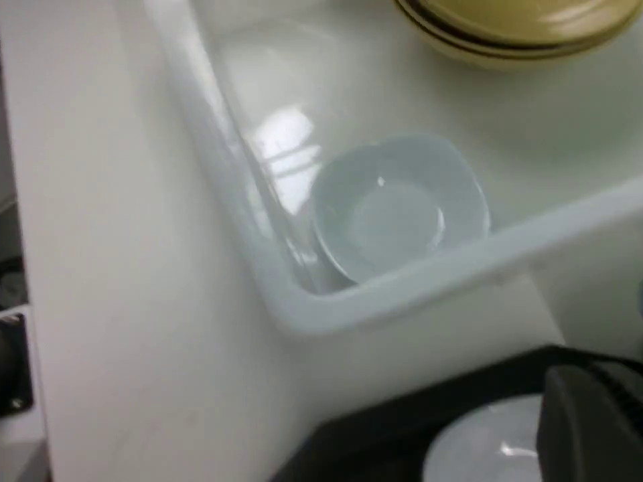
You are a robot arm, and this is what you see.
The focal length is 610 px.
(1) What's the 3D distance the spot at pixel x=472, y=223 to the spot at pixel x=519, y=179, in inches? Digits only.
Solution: 3.5
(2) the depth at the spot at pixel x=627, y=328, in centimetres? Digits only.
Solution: 42.9
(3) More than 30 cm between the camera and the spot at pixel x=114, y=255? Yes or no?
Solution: yes
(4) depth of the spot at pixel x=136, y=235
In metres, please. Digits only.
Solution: 0.507
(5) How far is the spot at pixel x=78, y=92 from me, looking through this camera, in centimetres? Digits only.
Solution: 57.9
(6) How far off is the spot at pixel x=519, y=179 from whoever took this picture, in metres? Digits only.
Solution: 0.487
